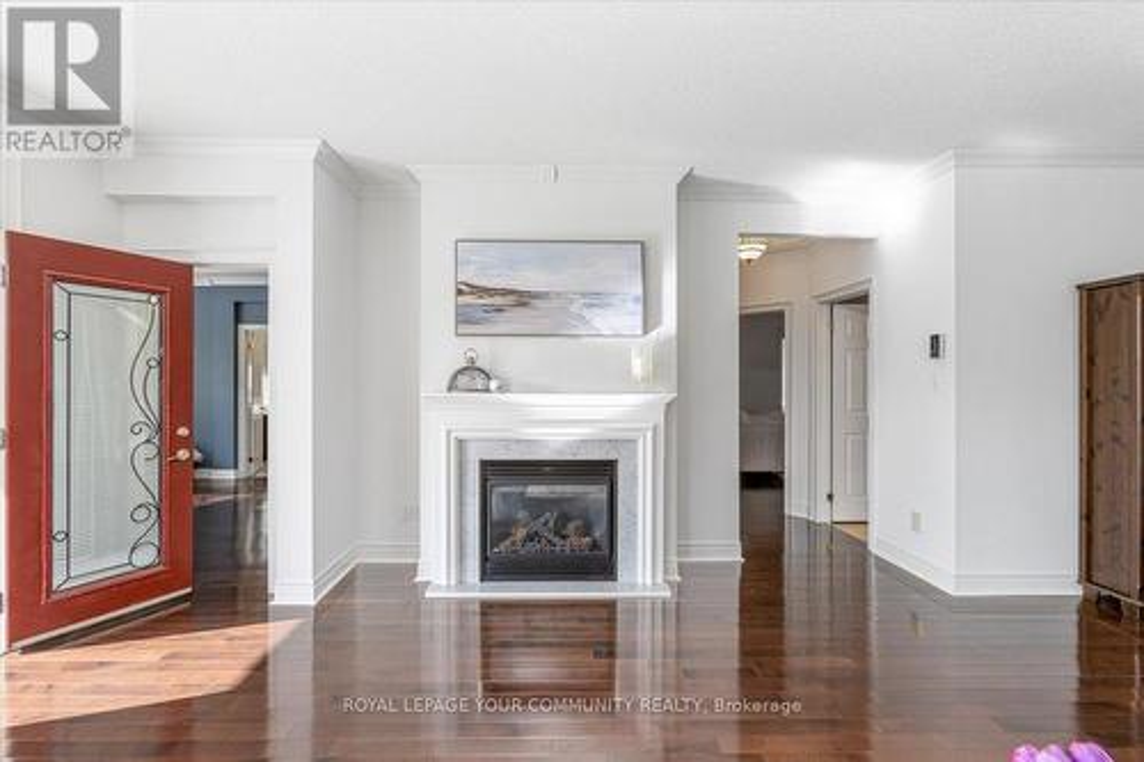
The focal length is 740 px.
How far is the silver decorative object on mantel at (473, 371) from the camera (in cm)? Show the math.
Edges: (447, 382), (501, 382)
Actual size: about 35.0 cm
Size in pixels = 501 - 447 = 54 px
Depth = focal length * actual size / size in pixels = 740 * 35.0 / 54 = 479.6 cm
